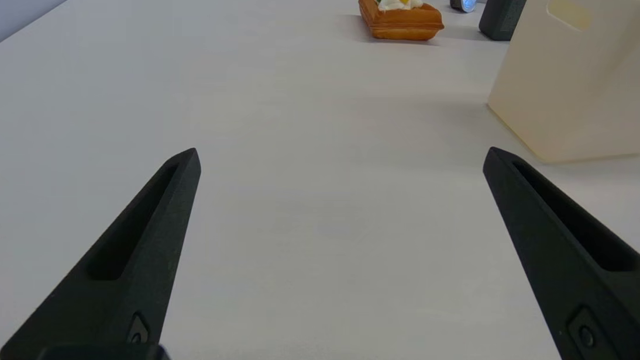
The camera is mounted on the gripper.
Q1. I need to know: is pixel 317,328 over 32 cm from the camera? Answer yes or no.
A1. No.

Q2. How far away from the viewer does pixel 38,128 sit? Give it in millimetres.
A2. 266 mm.

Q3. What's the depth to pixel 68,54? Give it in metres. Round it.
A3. 0.35 m.

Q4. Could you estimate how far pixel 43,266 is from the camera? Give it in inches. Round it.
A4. 7 in.

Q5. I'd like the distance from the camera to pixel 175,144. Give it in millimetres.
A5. 266 mm.

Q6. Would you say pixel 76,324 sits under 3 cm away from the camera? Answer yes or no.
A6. No.

